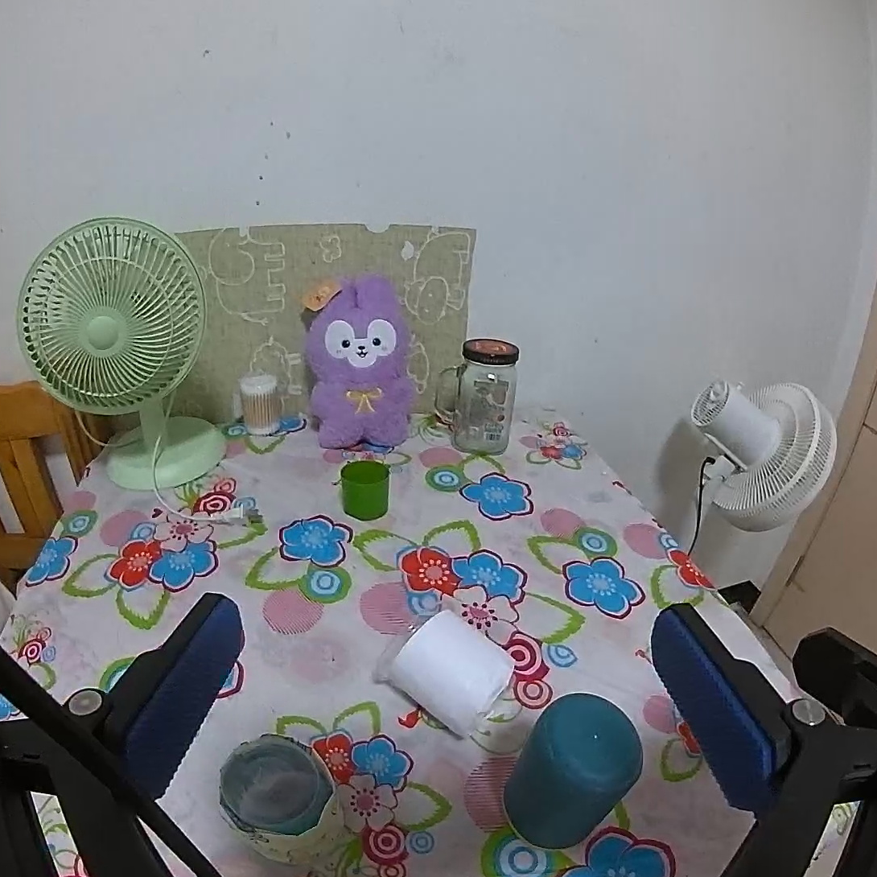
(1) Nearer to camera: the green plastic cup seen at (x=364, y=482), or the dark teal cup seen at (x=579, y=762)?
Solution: The dark teal cup.
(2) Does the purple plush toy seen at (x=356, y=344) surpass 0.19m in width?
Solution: No.
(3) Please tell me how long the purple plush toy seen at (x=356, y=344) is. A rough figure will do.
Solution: 0.22m.
